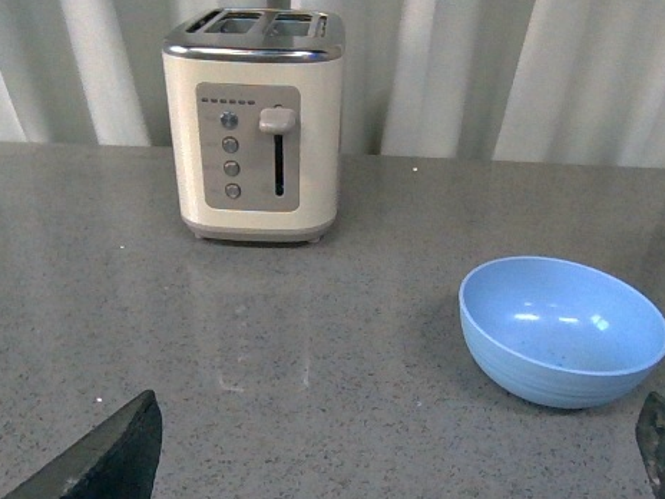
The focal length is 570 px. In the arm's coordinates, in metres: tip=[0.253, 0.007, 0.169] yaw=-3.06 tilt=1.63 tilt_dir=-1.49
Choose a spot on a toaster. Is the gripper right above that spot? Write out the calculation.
Toaster: at (252, 75)
Spot straight below the gripper: below the image
Gap right in the image ≈ -0.076 m
Gap up in the image ≈ 0.394 m
Image right, in the arm's axes = (cos(yaw), sin(yaw)) = (cos(-3.06), sin(-3.06)) = (-0.997, -0.082)
Image up, in the arm's axes = (-sin(yaw), cos(yaw)) = (0.082, -0.997)
Move = gap right · image right + gap up · image up = -0.076 · (-0.997, -0.082) + 0.394 · (0.082, -0.997) = (0.108, -0.387) m
New position = tip + move = (0.253, 0.007) + (0.108, -0.387) = (0.361, -0.380) m
Length of the move = √(0.108² + (-0.387)²) = 0.402 m
Lined up (within 0.02 m)? 0.402 ≥ 0.02, so no
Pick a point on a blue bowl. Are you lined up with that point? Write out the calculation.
Blue bowl: at (568, 337)
Spot straight below the gripper: below the image
Gap right in the image ≈ 0.164 m
Gap up in the image ≈ 0.280 m
Image right, in the arm's axes = (cos(yaw), sin(yaw)) = (cos(-3.06), sin(-3.06)) = (-0.997, -0.082)
Image up, in the arm's axes = (-sin(yaw), cos(yaw)) = (0.082, -0.997)
Move = gap right · image right + gap up · image up = 0.164 · (-0.997, -0.082) + 0.280 · (0.082, -0.997) = (-0.141, -0.293) m
New position = tip + move = (0.253, 0.007) + (-0.141, -0.293) = (0.112, -0.286) m
Length of the move = √((-0.141)² + (-0.293)²) = 0.325 m
Lined up (within 0.02 m)? 0.325 ≥ 0.02, so no
